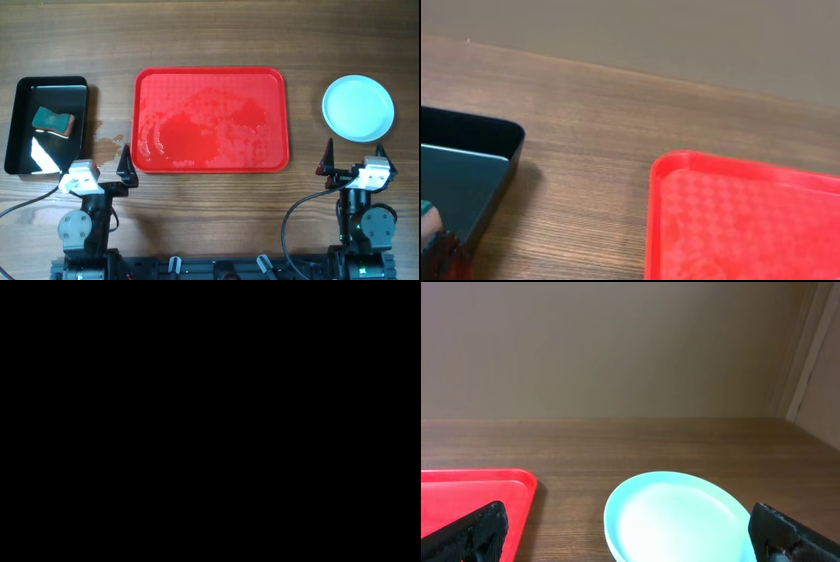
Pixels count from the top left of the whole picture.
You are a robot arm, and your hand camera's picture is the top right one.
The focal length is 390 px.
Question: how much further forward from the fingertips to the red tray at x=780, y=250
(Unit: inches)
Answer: ~7 inches

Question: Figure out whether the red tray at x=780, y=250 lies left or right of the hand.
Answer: right

